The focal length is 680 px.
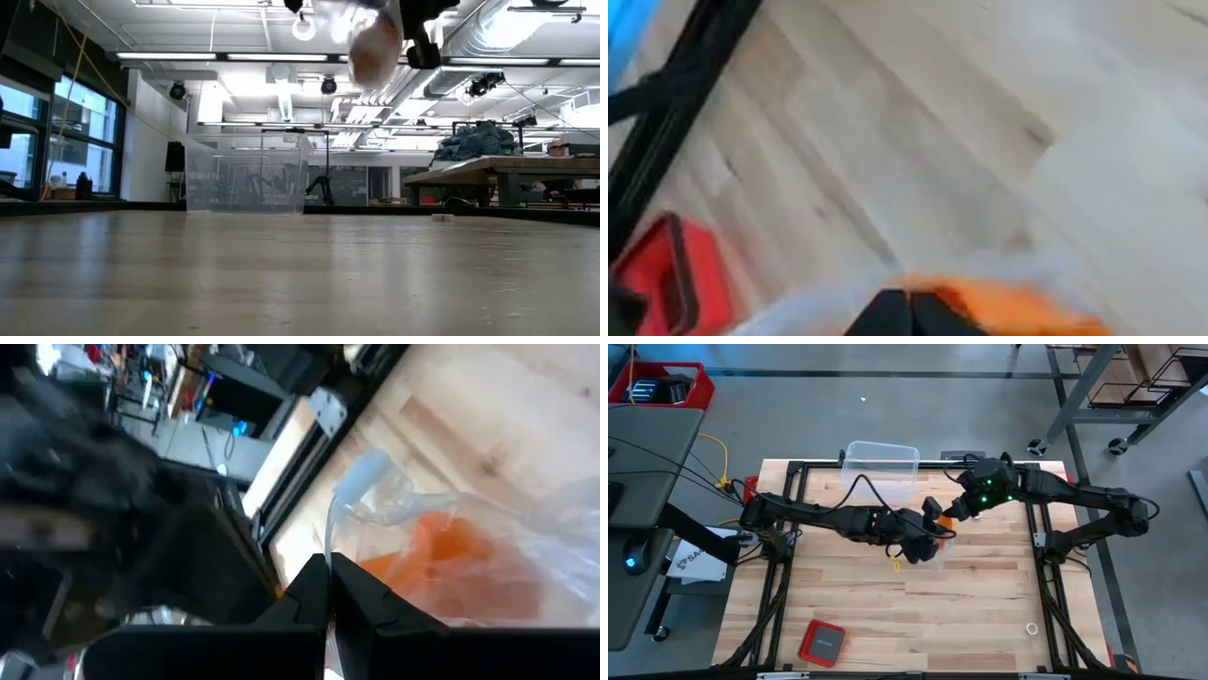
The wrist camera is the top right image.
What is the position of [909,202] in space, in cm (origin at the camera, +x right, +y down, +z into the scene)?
(0.0, 2.4, 46.0)

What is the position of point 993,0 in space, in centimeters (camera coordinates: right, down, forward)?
(5.4, -10.7, 44.8)

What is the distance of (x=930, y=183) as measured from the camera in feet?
1.479

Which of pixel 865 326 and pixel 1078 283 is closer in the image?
pixel 865 326

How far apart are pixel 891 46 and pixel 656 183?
336mm

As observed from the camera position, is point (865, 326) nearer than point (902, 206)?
Yes

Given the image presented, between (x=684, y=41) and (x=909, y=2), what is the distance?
0.293 metres

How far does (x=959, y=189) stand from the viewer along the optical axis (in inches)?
17.10

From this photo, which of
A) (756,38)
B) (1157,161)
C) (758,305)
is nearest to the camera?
(1157,161)

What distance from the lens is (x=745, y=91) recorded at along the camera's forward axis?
2.031 feet

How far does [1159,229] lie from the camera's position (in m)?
0.348

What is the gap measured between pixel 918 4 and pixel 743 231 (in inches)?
9.61

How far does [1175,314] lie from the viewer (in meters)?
0.334

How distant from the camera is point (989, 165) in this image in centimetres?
42.4

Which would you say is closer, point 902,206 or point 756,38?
point 902,206

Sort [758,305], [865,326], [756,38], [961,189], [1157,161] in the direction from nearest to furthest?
1. [865,326]
2. [1157,161]
3. [961,189]
4. [758,305]
5. [756,38]

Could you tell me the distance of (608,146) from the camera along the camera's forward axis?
0.781 meters

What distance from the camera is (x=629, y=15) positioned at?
265.7 centimetres

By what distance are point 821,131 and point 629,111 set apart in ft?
0.710

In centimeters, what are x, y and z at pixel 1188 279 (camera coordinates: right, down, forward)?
(13.3, 5.4, 33.4)

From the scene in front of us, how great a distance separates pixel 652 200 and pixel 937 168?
386mm

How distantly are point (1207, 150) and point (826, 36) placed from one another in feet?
1.037

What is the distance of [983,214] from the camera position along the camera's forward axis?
41.8 centimetres
